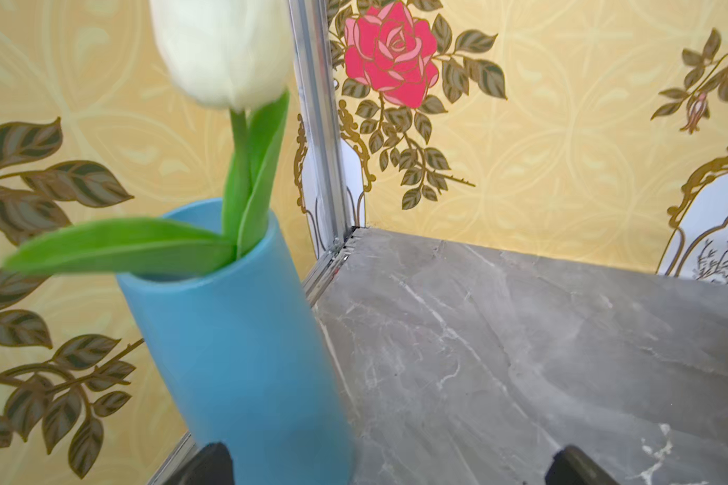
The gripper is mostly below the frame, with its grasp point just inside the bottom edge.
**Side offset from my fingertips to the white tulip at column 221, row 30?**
Left 3.6 cm.

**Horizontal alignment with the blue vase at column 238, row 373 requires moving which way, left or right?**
Left.

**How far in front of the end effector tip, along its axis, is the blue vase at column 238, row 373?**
6.5 cm.

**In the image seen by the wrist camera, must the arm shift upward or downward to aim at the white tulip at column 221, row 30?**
Up.

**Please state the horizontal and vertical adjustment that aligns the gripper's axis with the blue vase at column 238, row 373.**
Left 6.9 cm and down 3.0 cm.

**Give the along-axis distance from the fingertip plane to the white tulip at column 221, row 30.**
2.8 cm.

